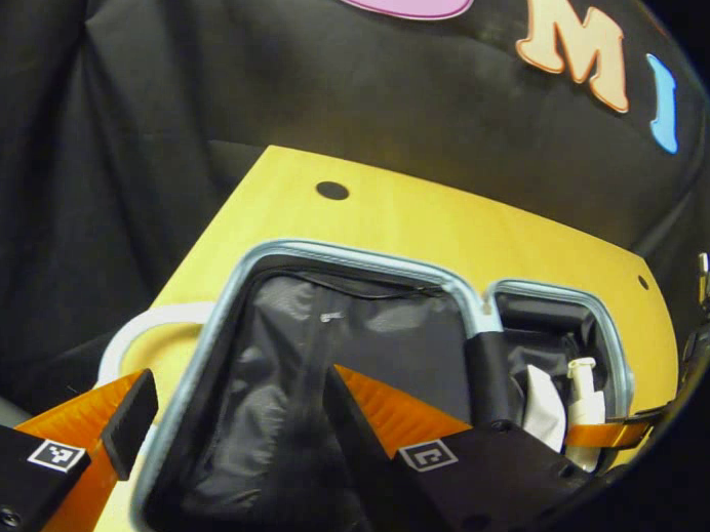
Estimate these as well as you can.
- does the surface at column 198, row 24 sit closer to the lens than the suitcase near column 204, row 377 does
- No.
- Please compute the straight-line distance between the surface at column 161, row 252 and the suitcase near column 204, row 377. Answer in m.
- 0.691 metres.
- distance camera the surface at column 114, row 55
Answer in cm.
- 37.2 centimetres.
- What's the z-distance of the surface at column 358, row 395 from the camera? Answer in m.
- 0.122 metres.
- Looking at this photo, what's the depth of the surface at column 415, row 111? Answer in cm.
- 52.7 centimetres.
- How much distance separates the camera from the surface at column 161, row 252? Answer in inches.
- 29.0 inches.
